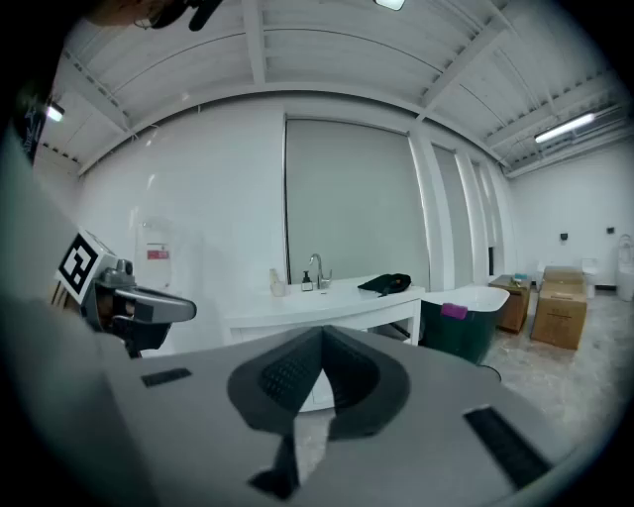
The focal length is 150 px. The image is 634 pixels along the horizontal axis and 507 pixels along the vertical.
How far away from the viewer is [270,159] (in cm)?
110.3

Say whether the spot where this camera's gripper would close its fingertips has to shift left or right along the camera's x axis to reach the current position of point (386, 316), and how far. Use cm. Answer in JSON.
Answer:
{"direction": "right", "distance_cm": 34.3}

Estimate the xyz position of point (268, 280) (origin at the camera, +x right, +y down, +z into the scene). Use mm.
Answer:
(-376, 210, 1053)

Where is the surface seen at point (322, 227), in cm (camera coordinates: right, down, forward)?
(2.0, -21.8, 129.6)

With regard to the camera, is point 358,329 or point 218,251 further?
point 218,251

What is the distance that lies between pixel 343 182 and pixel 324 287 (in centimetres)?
99.1

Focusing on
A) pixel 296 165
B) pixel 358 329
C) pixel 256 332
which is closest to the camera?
pixel 256 332

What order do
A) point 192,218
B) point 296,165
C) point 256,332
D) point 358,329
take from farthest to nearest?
point 296,165, point 192,218, point 358,329, point 256,332

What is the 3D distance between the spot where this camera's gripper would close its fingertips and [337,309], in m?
0.564

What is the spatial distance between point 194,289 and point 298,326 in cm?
94.5

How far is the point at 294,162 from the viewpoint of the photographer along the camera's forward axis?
128.6cm

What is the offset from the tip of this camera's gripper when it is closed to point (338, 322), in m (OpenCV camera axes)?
(0.090, 0.269, 0.539)

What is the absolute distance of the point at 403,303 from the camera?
27.68 inches

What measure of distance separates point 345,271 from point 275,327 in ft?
2.779

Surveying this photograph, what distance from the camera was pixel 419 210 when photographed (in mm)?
1528

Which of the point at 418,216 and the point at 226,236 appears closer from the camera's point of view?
the point at 226,236

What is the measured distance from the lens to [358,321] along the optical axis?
660 mm

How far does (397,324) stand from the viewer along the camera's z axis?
86.1 cm

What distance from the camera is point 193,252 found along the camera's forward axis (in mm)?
956

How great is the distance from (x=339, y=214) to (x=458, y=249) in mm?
1718

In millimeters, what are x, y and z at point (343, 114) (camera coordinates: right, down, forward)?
(260, -1560, 1326)

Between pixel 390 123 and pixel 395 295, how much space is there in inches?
80.57

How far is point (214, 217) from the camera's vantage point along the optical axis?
1006mm

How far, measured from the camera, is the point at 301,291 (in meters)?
1.021

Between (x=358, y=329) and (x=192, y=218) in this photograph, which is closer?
(x=358, y=329)

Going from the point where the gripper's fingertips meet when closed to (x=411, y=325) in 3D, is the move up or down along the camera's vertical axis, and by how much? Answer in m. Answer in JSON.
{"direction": "down", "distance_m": 0.368}

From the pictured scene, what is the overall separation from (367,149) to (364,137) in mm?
179
